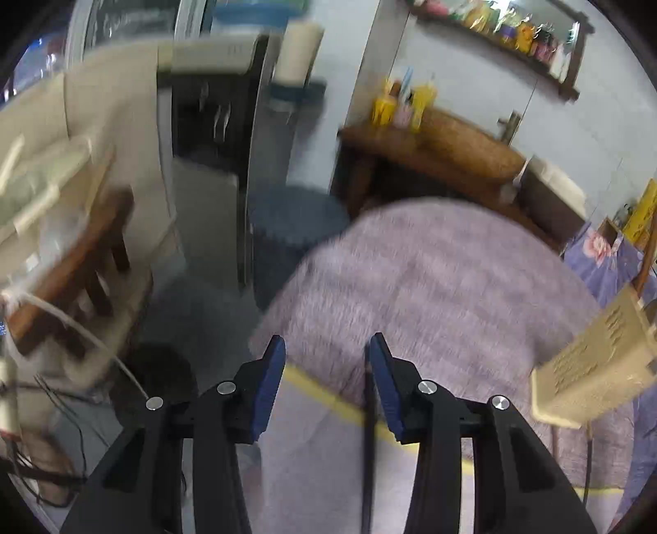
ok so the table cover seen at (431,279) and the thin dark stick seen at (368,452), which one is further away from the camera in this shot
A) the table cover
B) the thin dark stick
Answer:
A)
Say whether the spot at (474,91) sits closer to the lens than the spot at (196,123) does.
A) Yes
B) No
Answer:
B)
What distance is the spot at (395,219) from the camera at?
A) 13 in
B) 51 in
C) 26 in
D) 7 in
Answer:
A)
